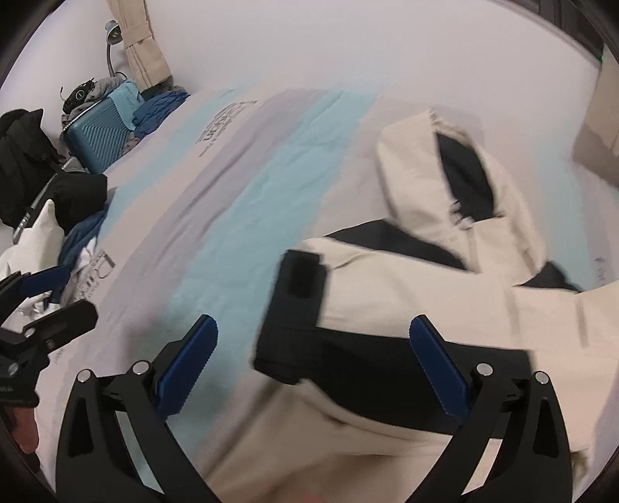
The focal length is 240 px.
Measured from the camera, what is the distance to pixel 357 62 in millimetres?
511

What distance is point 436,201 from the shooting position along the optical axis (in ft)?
1.05

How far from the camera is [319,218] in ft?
1.12

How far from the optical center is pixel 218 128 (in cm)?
53.1

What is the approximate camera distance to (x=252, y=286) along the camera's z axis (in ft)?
0.94

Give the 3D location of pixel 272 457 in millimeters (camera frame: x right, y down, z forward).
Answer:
(-39, 183, 154)

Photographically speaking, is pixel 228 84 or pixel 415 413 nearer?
pixel 415 413

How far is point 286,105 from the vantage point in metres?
0.55

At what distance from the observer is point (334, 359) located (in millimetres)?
180

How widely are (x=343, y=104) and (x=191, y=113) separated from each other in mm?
506

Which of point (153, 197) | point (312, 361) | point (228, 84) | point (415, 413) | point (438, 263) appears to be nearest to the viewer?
point (415, 413)

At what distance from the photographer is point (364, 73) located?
0.53 m

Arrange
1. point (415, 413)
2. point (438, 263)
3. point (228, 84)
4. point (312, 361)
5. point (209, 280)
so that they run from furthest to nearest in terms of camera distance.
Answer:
1. point (228, 84)
2. point (209, 280)
3. point (438, 263)
4. point (312, 361)
5. point (415, 413)

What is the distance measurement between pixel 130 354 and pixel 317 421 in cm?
25.3

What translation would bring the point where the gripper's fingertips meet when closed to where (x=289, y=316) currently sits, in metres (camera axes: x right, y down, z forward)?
(-0.025, 0.021, 0.081)

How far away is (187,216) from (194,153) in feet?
0.73

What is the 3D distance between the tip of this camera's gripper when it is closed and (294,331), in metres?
0.08

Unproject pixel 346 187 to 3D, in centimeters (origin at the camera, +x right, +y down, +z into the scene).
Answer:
(5.0, -10.4, 37.6)

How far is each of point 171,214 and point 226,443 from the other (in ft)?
1.22

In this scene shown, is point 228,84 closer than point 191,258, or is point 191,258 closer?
point 191,258

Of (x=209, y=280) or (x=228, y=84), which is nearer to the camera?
(x=209, y=280)

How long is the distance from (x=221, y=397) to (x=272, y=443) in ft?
0.26

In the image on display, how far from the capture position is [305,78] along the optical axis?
1.967 ft

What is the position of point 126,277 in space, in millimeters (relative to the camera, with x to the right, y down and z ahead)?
(-310, 42, 305)

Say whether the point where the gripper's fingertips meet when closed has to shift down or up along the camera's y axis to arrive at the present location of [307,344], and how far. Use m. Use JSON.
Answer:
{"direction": "down", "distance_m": 0.041}

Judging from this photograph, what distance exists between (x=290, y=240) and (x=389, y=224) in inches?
5.19

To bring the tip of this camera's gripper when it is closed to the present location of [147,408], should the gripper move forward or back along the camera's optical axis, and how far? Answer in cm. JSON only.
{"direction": "back", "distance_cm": 8.5}
